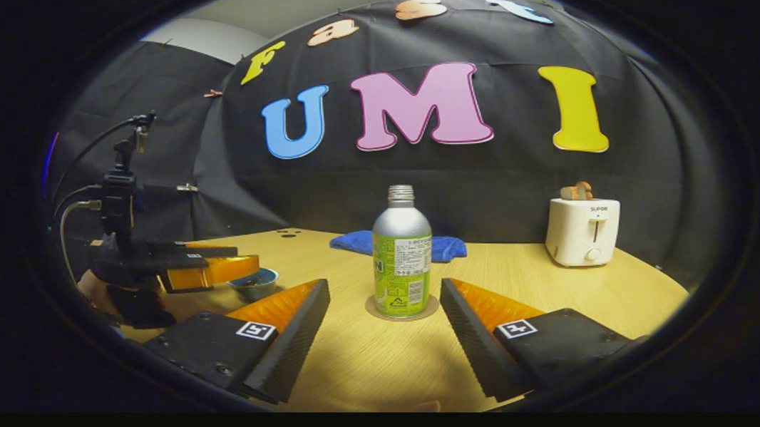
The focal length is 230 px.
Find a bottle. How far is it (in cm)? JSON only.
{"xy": [402, 234], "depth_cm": 22.6}
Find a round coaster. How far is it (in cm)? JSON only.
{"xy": [430, 309], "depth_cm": 26.0}
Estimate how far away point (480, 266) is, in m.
0.400
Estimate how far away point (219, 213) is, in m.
0.814
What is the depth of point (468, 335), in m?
0.089
